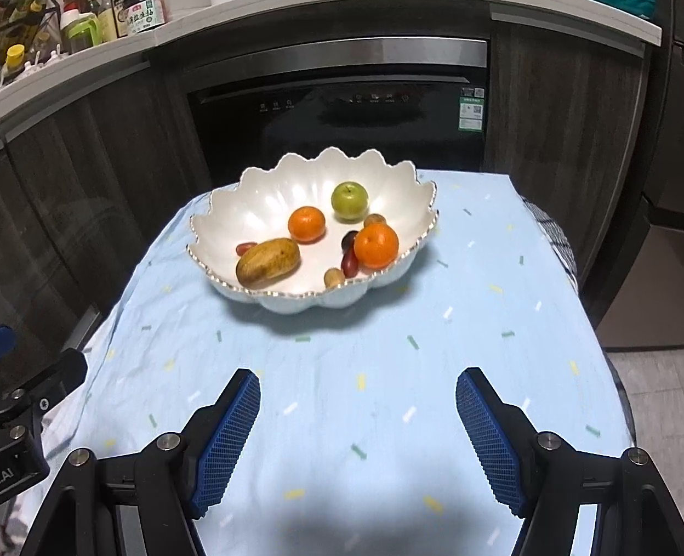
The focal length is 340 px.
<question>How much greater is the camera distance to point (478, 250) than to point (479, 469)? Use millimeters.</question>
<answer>171 millimetres.</answer>
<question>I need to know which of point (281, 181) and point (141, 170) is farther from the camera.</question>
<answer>Point (141, 170).</answer>
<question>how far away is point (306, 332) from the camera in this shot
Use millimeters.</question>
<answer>320 millimetres.</answer>
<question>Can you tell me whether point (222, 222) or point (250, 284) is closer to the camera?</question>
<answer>Point (250, 284).</answer>
